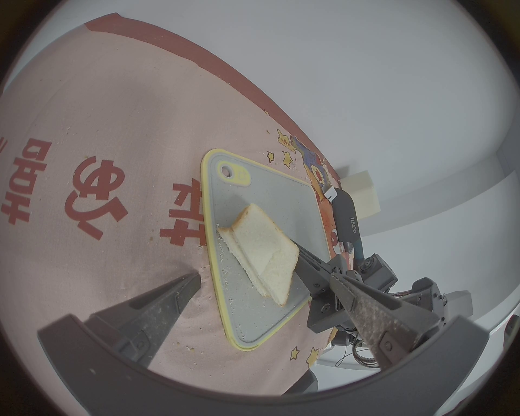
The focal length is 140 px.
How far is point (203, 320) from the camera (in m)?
0.083
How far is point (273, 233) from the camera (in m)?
0.125
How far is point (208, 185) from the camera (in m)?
0.120
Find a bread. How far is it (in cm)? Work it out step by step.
Pixel: (268, 256)
Edge pixels: (245, 271), (289, 238)
Apparent size = √((289 - 245)² + (271 - 238)²) = 55 px
True size ≈ 4.9 cm
Distance = focal length · true size / apparent size = 140 · 4.9 / 55 = 12.5 cm
